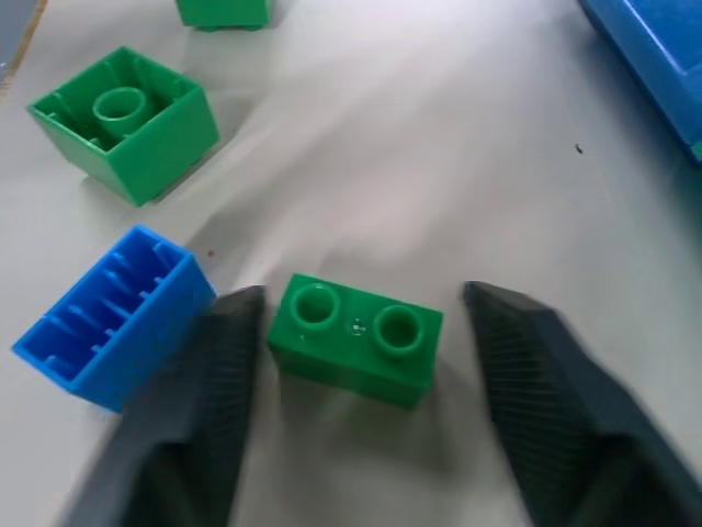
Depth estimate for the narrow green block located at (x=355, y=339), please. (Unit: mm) 85 mm.
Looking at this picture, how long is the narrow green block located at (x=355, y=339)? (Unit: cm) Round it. Approximately 3 cm.
